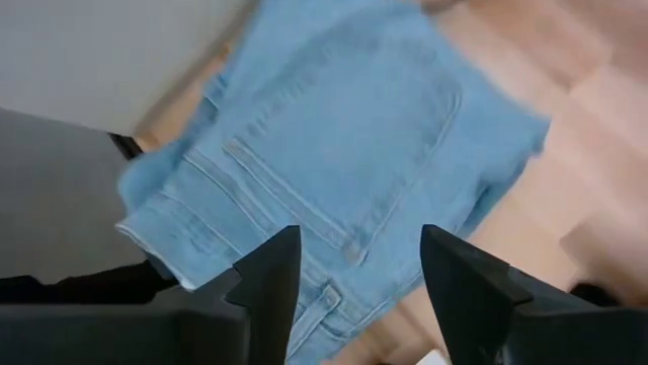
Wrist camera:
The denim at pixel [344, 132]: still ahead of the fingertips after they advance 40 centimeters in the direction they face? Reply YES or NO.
NO
